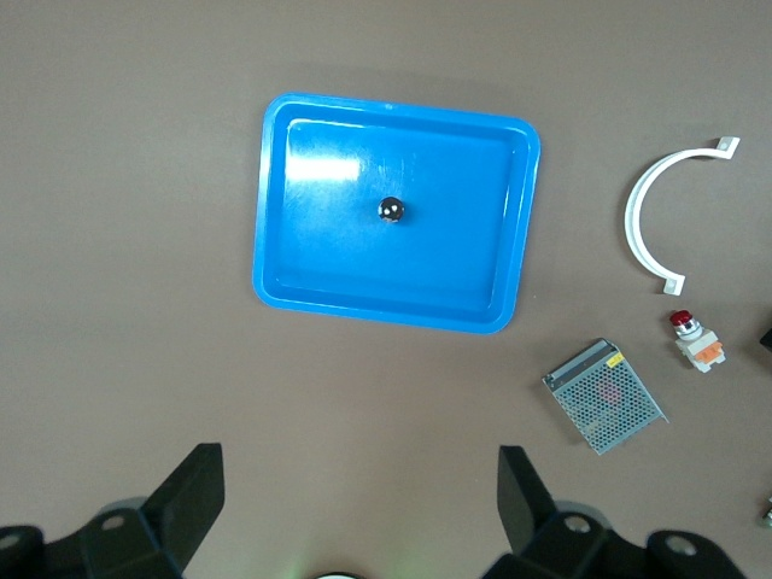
Tell me the width of the blue tray in the real world. Reply in plain English.
About 331 mm, judging by the image.

